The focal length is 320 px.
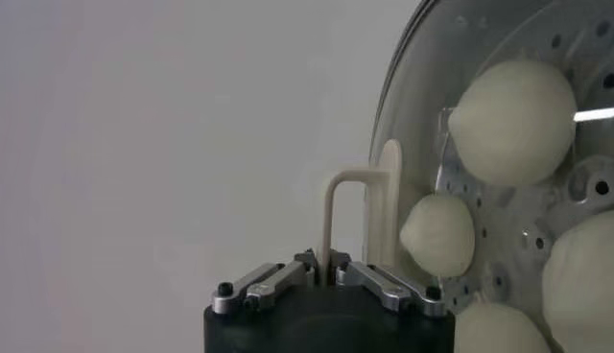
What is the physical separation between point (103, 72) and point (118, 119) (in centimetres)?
7.9

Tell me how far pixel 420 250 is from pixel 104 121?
0.524 meters

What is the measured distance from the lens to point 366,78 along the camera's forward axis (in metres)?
0.522

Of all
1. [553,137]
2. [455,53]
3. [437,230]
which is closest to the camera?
[553,137]

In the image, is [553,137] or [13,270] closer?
[553,137]

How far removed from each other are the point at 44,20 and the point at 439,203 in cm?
65.0

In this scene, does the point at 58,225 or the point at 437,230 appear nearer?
the point at 437,230

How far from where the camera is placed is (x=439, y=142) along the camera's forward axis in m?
0.283

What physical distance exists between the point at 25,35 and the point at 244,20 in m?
0.353

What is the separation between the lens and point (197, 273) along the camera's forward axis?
21.01 inches

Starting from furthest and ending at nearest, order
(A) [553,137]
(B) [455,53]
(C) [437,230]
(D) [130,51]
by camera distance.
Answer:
1. (D) [130,51]
2. (C) [437,230]
3. (B) [455,53]
4. (A) [553,137]

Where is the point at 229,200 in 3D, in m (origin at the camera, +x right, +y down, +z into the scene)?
(-0.132, 0.037, 0.528)

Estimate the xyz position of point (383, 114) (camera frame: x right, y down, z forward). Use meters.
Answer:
(0.066, -0.056, 0.280)

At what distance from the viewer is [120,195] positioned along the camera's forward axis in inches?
20.72

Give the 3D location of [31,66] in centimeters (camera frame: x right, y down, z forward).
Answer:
(-45.2, -18.1, 50.9)

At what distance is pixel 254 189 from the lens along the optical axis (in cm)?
52.9

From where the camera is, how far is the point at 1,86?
510 millimetres

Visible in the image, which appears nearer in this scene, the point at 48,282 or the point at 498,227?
the point at 498,227

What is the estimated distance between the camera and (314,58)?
0.518 metres

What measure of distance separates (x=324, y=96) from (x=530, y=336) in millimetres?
419

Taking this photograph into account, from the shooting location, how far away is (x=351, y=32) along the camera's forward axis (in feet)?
1.695

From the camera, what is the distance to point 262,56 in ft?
1.694

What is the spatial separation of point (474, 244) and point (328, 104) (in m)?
0.332
